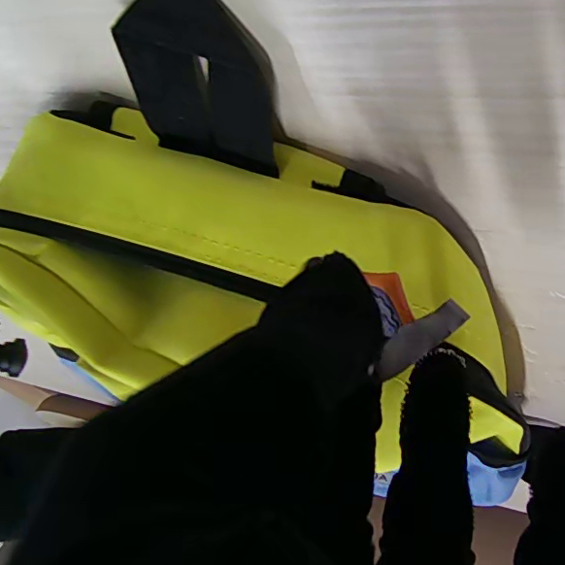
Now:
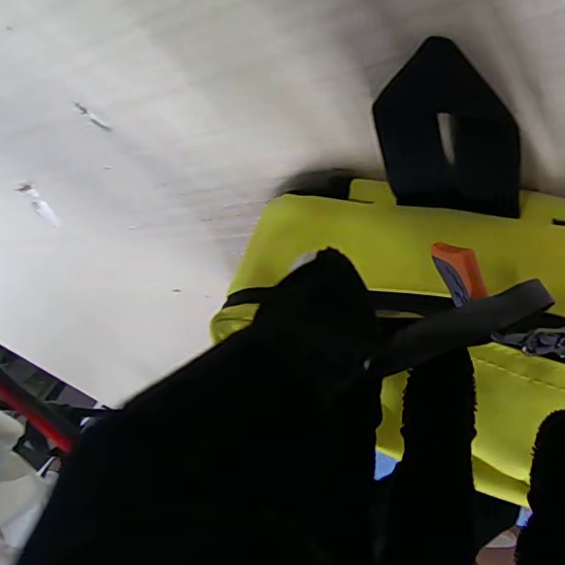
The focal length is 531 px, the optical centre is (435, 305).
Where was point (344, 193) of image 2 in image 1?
[105, 123]
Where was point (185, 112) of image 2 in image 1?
out of view
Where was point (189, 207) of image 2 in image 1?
out of view
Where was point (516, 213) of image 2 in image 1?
[276, 171]
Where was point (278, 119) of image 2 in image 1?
[30, 25]
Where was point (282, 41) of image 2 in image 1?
out of view
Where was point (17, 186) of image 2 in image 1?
out of view
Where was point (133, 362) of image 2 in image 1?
out of view
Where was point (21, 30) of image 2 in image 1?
out of view
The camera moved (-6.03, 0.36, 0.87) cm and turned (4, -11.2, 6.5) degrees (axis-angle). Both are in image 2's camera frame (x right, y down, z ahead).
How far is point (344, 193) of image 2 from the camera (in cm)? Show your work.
Same point in image 1: (105, 123)
Lens distortion: small
Without the rotation = (105, 123) rotated by (-4, 11.2, -6.5) degrees = (225, 207)
Parallax in x = 225 - 344 = -119 px
Pixels from centre = 225 - 435 = -210 px
Depth = (focal length · move right - pixels from centre · move ahead) / parallax = (531 · (-6.03) - (-210) · 0.87) / (-119) = (-3201.93 - (-182.7)) / (-119) = -3019.23 / (-119) = 25.4 cm
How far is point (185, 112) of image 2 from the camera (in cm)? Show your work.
Same point in image 1: out of view, so can't triangulate
Estimated depth ≈ 26.1 cm
